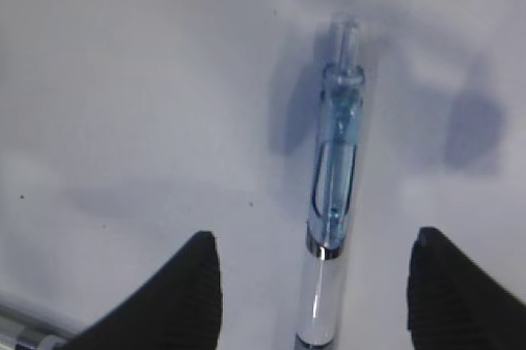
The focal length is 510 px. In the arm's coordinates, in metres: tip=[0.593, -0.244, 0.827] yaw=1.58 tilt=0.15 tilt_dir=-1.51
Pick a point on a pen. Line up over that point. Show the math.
Pen: pixel (341, 95)
Spot straight below the gripper: (320, 197)
Gap right in the picture ≈ 0.004 m
Gap up in the picture ≈ 0.028 m
Picture right, in the arm's axes = (cos(yaw), sin(yaw)) = (cos(1.58), sin(1.58)) = (-0.009, 1.000)
Picture up, in the arm's axes = (-sin(yaw), cos(yaw)) = (-1.000, -0.009)
Move = gap right × picture right + gap up × picture up = 0.004 × (-0.009, 1.000) + 0.028 × (-1.000, -0.009) = (-0.028, 0.004) m
Goal = tip + move = (0.593, -0.244) + (-0.028, 0.004) = (0.565, -0.240) m
Length of the move = √((-0.028)² + 0.004²) = 0.028 m
Lined up before moving (within 0.02 m)? 0.028 ≥ 0.02, so no
